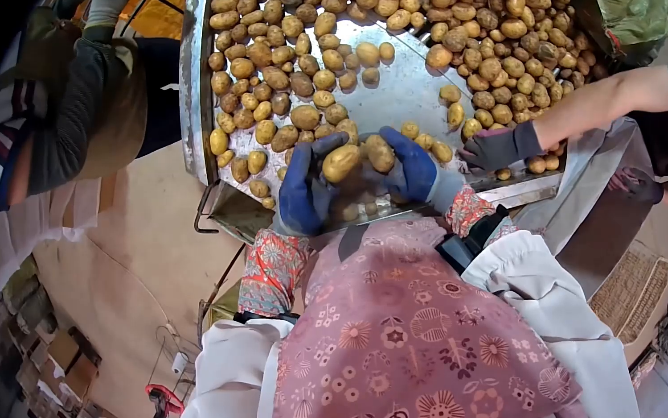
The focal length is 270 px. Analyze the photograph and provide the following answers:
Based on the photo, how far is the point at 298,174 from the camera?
34.0 cm

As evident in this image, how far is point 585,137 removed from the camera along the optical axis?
0.402 m

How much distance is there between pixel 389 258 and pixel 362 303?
9.8cm

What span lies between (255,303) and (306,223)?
0.131m

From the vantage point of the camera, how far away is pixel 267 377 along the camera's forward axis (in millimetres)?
214

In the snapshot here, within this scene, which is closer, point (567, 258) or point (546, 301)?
point (546, 301)

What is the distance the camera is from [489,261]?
31.1 cm

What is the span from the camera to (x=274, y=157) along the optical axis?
21.27 inches

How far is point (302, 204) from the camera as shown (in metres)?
0.360

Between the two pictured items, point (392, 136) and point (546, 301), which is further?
point (392, 136)

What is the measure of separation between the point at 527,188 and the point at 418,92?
0.988ft

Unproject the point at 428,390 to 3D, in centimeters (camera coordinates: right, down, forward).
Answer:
(5.6, 11.3, 13.6)

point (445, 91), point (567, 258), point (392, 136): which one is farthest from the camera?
point (567, 258)

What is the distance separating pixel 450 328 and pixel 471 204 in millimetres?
224

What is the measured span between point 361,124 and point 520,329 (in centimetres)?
44.2

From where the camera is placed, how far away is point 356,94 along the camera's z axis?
49.1cm

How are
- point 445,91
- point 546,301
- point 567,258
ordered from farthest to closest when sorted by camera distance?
point 567,258 > point 445,91 > point 546,301

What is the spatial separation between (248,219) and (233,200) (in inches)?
3.08

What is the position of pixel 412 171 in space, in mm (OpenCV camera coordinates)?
(112, -55, 383)

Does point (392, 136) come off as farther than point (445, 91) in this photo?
No

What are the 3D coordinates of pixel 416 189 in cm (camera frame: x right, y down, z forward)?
(12.2, -3.1, 39.6)

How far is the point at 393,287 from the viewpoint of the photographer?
0.766 ft

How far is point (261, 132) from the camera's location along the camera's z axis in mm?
485
